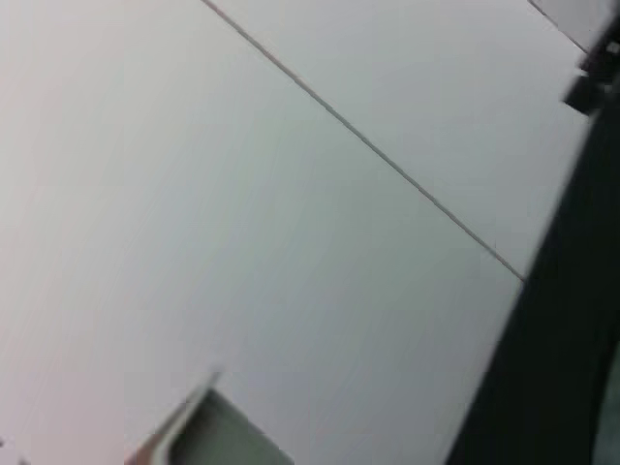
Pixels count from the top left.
- range to the spot at column 577, row 124: 69.9 cm.
- lens-to-spot at column 74, row 302 distance: 39.3 cm.
- camera depth of the spot at column 28, row 431: 36.0 cm.
- closer: the white wall seen at column 242, row 194 or the spot at column 490, row 104: The white wall seen at column 242, row 194.
- the spot at column 16, row 389-the spot at column 206, row 133 closer to camera: The spot at column 16, row 389.
- camera depth of the spot at column 329, row 147: 52.4 cm.
- est. distance the spot at column 16, row 389 to the white wall seen at column 242, row 194: 20.8 cm.
